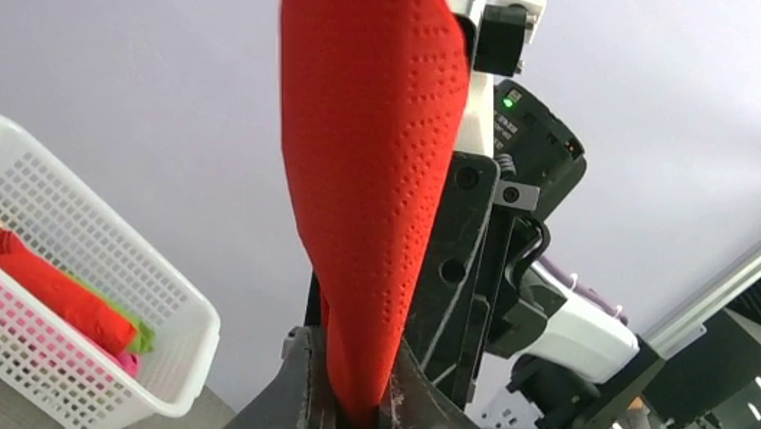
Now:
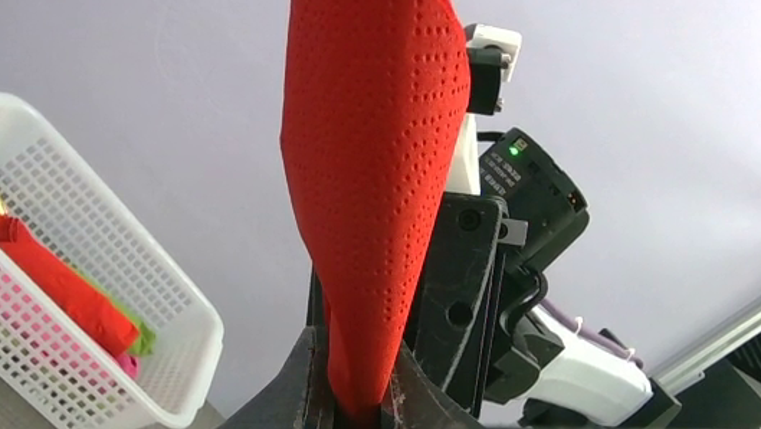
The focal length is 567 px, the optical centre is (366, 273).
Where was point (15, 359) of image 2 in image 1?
[15, 363]
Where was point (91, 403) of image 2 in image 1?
[91, 399]
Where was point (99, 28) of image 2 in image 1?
[75, 40]
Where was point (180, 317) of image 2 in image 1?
[177, 313]
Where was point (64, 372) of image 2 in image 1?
[62, 371]
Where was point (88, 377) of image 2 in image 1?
[85, 374]
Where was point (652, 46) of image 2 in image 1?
[620, 6]
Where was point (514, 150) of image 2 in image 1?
moved
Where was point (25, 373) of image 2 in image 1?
[26, 376]
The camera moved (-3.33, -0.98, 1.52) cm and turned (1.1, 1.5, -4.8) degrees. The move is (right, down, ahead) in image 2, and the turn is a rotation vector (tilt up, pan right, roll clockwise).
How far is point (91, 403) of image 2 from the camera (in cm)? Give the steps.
Same point in image 1: (91, 399)
Lens distortion: small
Without the rotation = (91, 399) rotated by (-1.1, -1.5, 4.8) degrees = (61, 388)
Parallax in x = 61 − 91 = -30 px
Pixels from centre = 61 − 366 = -305 px
Depth = (focal length × move right − pixels from centre × move ahead) / parallax = (567 × (-3.33) − (-305) × 1.52) / (-30) = (-1888.11 − (-463.6)) / (-30) = -1424.51 / (-30) = 47.5 cm
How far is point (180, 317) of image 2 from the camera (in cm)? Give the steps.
Same point in image 1: (177, 313)
Lens distortion: small
Without the rotation = (177, 313) rotated by (-1.1, -1.5, 4.8) degrees = (157, 308)
Parallax in x = 157 − 180 = -23 px
Pixels from centre = 157 − 366 = -209 px
Depth = (focal length × move right − pixels from centre × move ahead) / parallax = (567 × (-3.33) − (-209) × 1.52) / (-23) = (-1888.11 − (-317.68)) / (-23) = -1570.43 / (-23) = 68.3 cm
